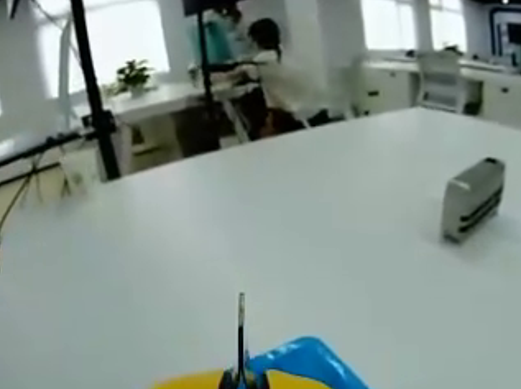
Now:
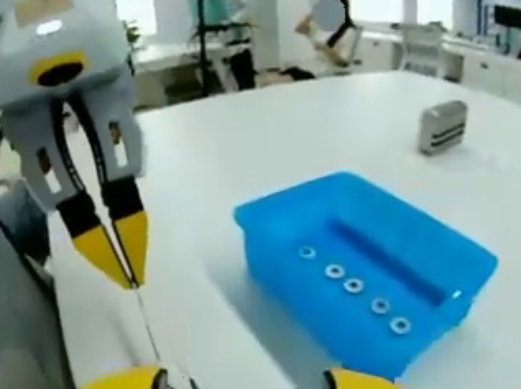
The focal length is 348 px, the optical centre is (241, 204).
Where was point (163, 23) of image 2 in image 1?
[174, 61]
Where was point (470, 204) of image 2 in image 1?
[511, 333]
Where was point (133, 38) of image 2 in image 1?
[144, 79]
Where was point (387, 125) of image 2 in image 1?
[401, 193]
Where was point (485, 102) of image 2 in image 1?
[513, 140]
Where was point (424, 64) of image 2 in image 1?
[443, 93]
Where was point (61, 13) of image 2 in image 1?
out of view
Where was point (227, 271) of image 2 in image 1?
out of view
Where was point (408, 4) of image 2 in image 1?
[421, 29]
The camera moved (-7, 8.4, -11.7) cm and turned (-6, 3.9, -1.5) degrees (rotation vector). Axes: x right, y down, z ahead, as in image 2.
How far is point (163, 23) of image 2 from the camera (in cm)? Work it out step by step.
Match in image 1: (174, 61)
Lens distortion: too large to triangulate
Estimated depth ≈ 396.3 cm
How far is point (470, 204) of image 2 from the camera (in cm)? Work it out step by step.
Match in image 1: (511, 333)
Lens distortion: too large to triangulate
Estimated depth ≈ 33.9 cm
